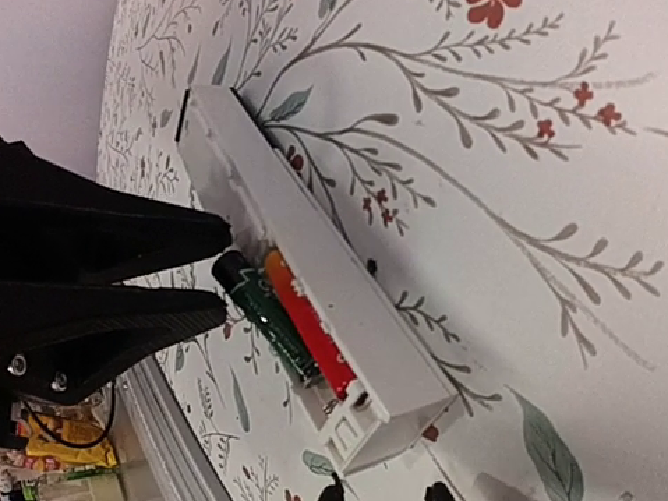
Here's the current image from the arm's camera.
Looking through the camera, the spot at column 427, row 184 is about 10.6 cm away.
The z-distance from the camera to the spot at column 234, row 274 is 12.5 cm.
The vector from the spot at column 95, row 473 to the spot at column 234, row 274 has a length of 86.2 cm.
